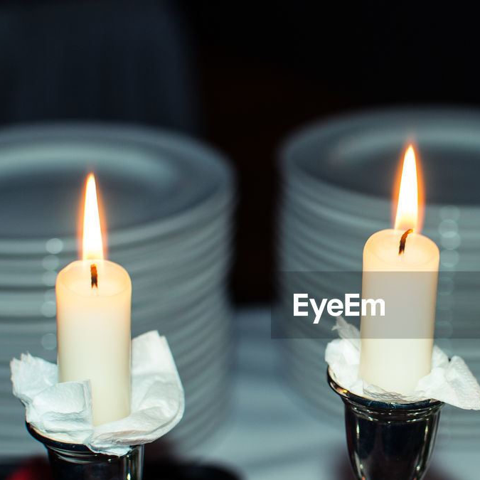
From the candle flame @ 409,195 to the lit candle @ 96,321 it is 4.4 inches.
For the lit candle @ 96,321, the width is 0.9 inches.
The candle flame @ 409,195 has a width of 0.3 inches.
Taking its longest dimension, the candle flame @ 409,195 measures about 1.1 inches.
